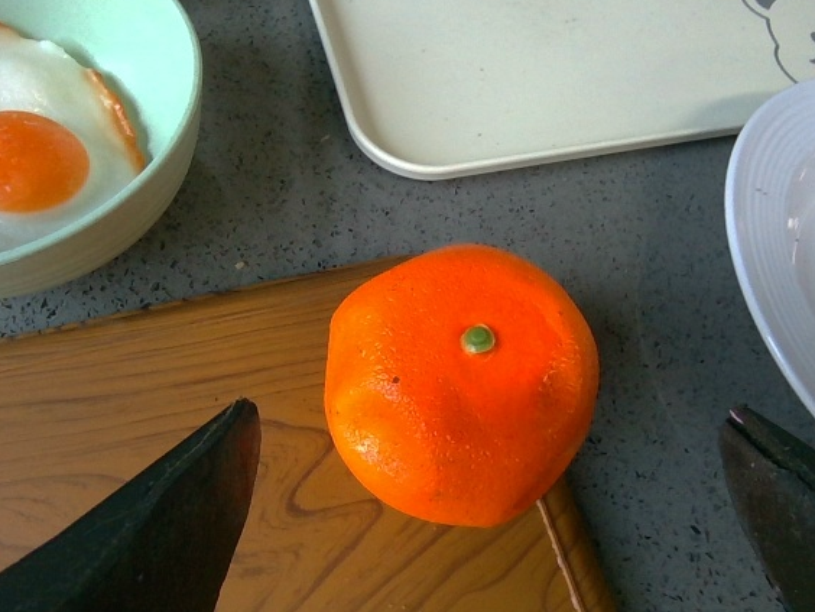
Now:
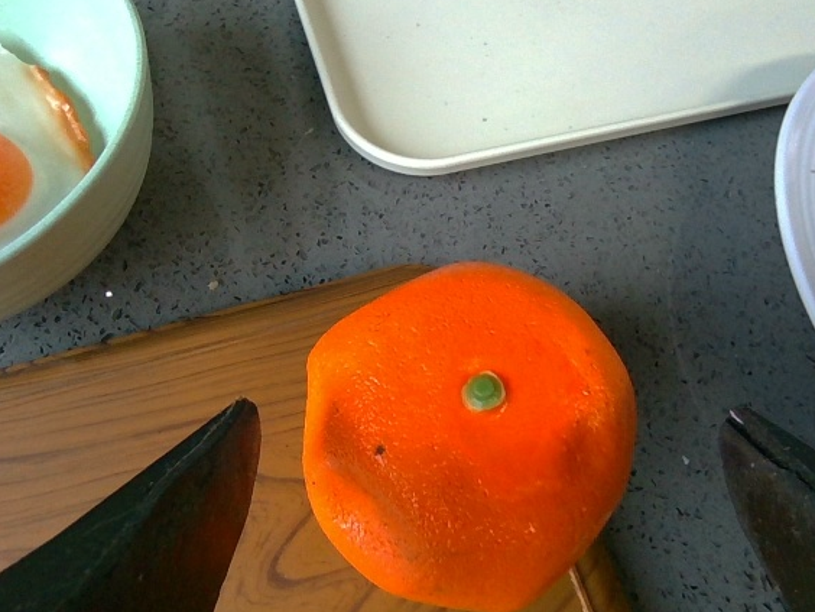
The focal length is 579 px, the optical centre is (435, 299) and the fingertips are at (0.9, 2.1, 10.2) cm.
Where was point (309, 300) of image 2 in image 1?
[324, 280]
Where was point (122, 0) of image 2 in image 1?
[181, 20]
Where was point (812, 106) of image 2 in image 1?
[759, 135]
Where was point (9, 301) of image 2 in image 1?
[62, 271]
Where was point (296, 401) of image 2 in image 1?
[312, 363]
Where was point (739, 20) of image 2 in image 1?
[704, 60]
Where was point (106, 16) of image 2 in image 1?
[164, 32]
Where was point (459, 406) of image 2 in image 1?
[458, 349]
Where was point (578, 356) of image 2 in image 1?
[553, 316]
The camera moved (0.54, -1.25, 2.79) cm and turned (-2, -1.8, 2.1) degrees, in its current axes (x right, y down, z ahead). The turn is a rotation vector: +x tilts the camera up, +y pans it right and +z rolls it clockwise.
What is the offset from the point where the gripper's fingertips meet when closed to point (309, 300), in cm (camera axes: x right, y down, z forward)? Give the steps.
Same point in image 1: (324, 280)
Lens distortion: small
Corrected for the turn = (324, 280) rotated by (2, 1.8, -2.1) degrees = (342, 264)
Shift in y = 264 - 300 = -36 px
Pixels from centre = 264 - 299 = -35 px
Depth = (focal length × move down - pixels from centre × move ahead) / shift = (579 × (-1.25) - (-35) × 2.79) / (-36) = (-723.75 - (-97.65)) / (-36) = -626.1 / (-36) = 17.4 cm
Right of the camera = (x - centre x) × depth / focal length = (309 - 435) × 17.4 / 579 = -3.8 cm
Down from the camera = (y - centre y) × depth / focal length = (300 - 299) × 17.4 / 579 = 0.0 cm
Offset = (right, down, depth) - fingertips = (-3.8, 0.0, 17.4) - (0.9, 2.1, 10.2) = (-4.7, -2.1, 7.2) cm
Between the fingers? no
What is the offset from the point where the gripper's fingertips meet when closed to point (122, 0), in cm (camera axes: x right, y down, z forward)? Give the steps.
Same point in image 1: (181, 20)
Lens distortion: small
Corrected for the turn = (181, 20) rotated by (2, 1.8, -2.1) degrees = (188, 8)
Shift in x = 188 - 122 = 66 px
Pixels from centre = 188 - 435 = -247 px
Depth = (focal length × move right - pixels from centre × move ahead) / shift = (579 × 0.54 - (-247) × 2.79) / 66 = (312.66 - (-689.13)) / 66 = 1001.79 / 66 = 15.2 cm
Right of the camera = (x - centre x) × depth / focal length = (122 - 435) × 15.2 / 579 = -8.2 cm
Down from the camera = (y - centre y) × depth / focal length = (0 - 299) × 15.2 / 579 = -7.8 cm
Offset = (right, down, depth) - fingertips = (-8.2, -7.8, 15.2) - (0.9, 2.1, 10.2) = (-9.1, -9.9, 5.0) cm
Between the fingers? no
